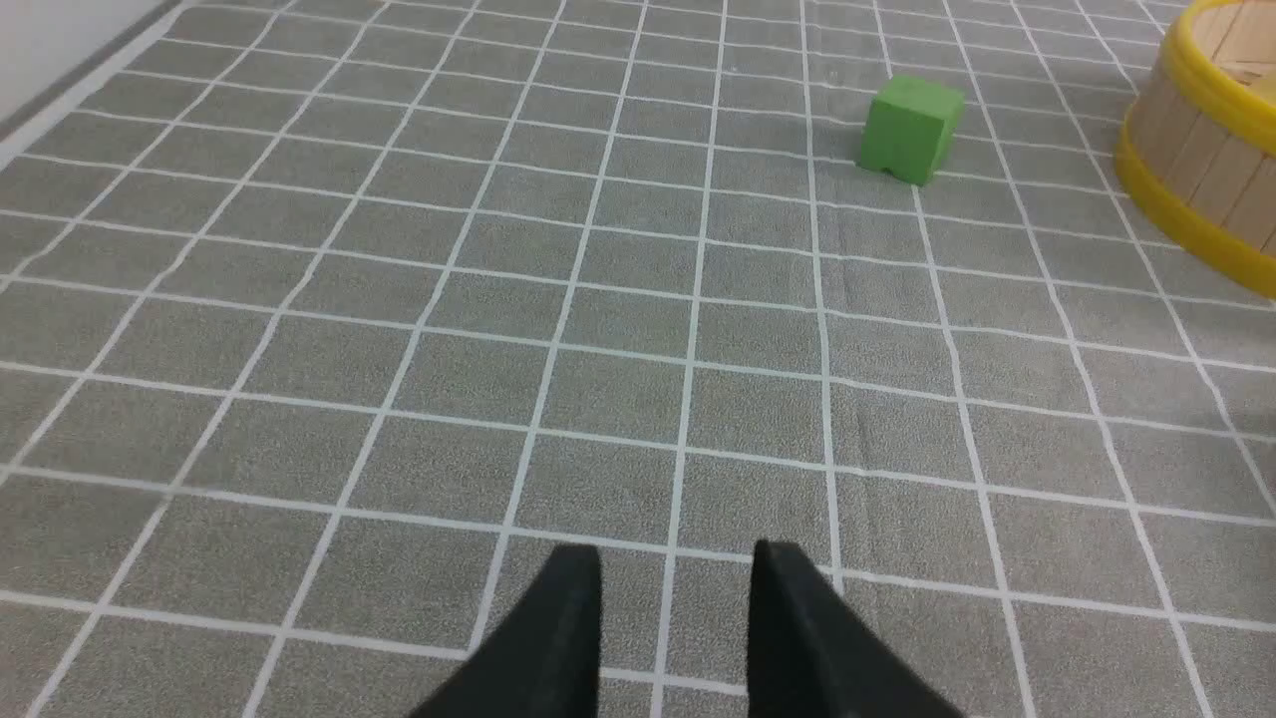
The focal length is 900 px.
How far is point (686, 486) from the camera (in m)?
0.276
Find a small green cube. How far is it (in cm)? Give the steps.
Location: (914, 113)
Endpoints: (894, 175), (926, 79)
Size in the image = sqrt((926 - 894)**2 + (175 - 79)**2) = 101 px
True size ~ 4.5 cm
Distance from the camera = focal length * true size / size in the image = 900 * 4.5 / 101 = 40.1 cm
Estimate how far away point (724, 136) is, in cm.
44.3
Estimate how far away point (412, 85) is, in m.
0.454
